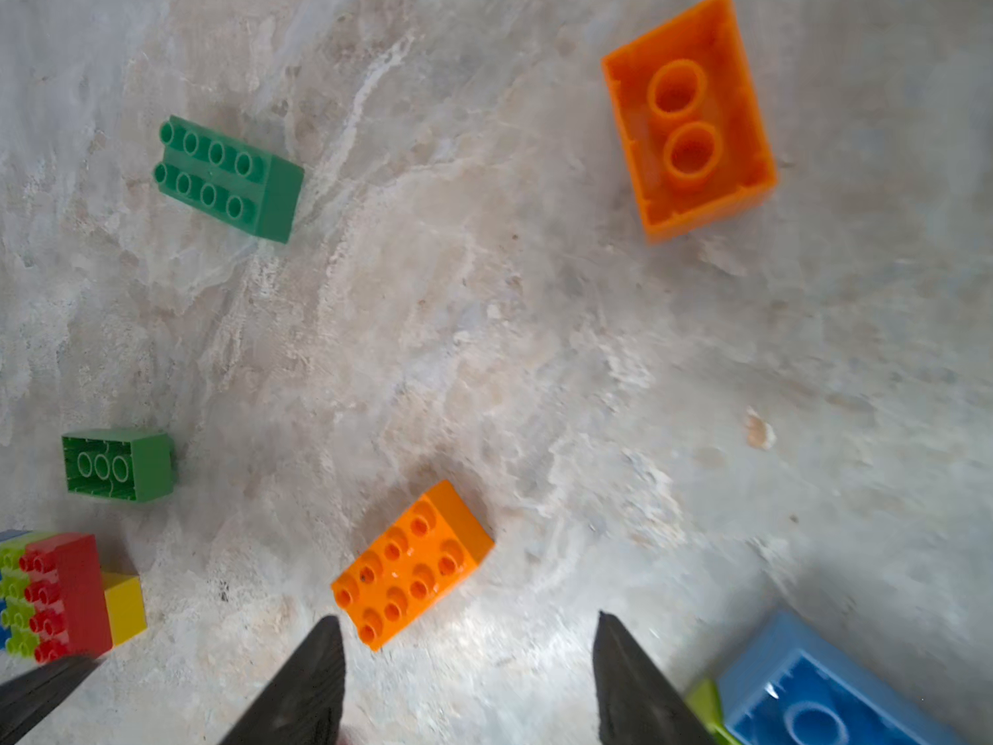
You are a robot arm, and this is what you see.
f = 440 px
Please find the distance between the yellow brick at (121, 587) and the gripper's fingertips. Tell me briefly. About 28.4cm straight-line.
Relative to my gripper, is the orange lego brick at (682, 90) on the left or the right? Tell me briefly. Going by the photo, right.
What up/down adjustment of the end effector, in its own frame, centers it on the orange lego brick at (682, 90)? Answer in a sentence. It's 10.0cm up in the gripper's frame.
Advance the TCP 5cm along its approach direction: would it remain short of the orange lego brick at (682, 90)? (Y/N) Y
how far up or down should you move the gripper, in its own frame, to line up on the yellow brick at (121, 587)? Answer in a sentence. Shift 14.0cm down.
